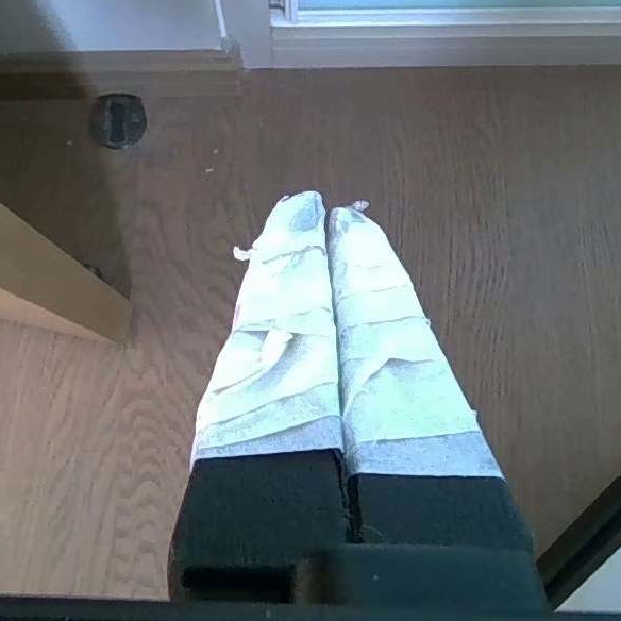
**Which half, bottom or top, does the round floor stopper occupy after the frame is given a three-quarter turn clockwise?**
bottom

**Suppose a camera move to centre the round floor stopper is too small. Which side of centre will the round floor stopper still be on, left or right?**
left

